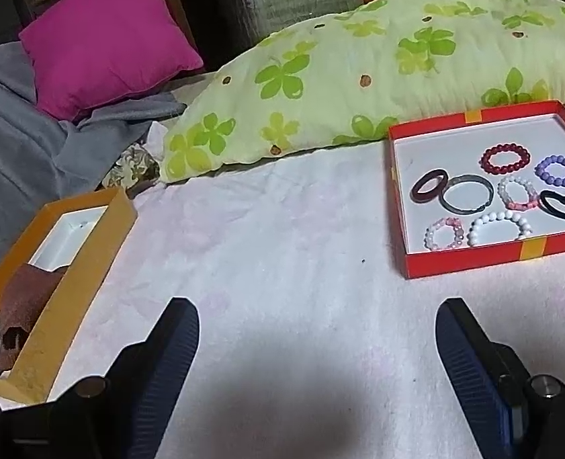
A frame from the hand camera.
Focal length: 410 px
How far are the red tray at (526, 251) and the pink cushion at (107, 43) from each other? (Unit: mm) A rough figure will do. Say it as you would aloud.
Eight hundred seventy-eight millimetres.
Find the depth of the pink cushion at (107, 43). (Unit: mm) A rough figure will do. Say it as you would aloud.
Seven hundred eighty-seven millimetres.
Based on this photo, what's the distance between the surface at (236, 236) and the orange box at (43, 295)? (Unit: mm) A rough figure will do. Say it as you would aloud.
Two hundred seventy-eight millimetres.
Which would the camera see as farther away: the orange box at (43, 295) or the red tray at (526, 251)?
The orange box.
